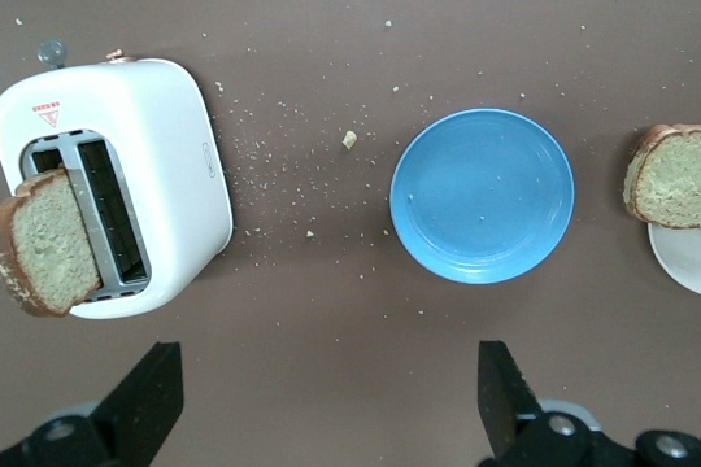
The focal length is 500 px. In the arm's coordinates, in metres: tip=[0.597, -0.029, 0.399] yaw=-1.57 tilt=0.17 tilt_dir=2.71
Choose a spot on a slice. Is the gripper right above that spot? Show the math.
Slice: pixel (40, 249)
Going straight down, the gripper lands at: (380, 130)
Offset right in the picture ≈ -0.252 m
Offset up in the picture ≈ -0.053 m
Picture right, in the arm's axes = (cos(yaw), sin(yaw)) = (cos(-1.57), sin(-1.57)) = (0.001, -1.000)
Picture up, in the arm's axes = (-sin(yaw), cos(yaw)) = (1.000, 0.001)
Move = offset right * picture right + offset up * picture up = -0.252 * (0.001, -1.000) + (-0.053) * (1.000, 0.001) = (-0.053, 0.252) m
New position = tip + move = (0.597, -0.029) + (-0.053, 0.252) = (0.544, 0.223) m
Distance to move = sqrt((-0.053)^2 + 0.252^2) = 0.258 m
Lined up (within 0.02 m)? 0.258 >= 0.02, so no
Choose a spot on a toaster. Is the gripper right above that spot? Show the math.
Toaster: pixel (123, 122)
Going straight down, the gripper lands at: (380, 130)
Offset right in the picture ≈ -0.203 m
Offset up in the picture ≈ 0.036 m
Picture right, in the arm's axes = (cos(yaw), sin(yaw)) = (cos(-1.57), sin(-1.57)) = (0.001, -1.000)
Picture up, in the arm's axes = (-sin(yaw), cos(yaw)) = (1.000, 0.001)
Move = offset right * picture right + offset up * picture up = -0.203 * (0.001, -1.000) + 0.036 * (1.000, 0.001) = (0.036, 0.203) m
New position = tip + move = (0.597, -0.029) + (0.036, 0.203) = (0.633, 0.174) m
Distance to move = sqrt(0.036^2 + 0.203^2) = 0.206 m
Lined up (within 0.02 m)? 0.206 >= 0.02, so no
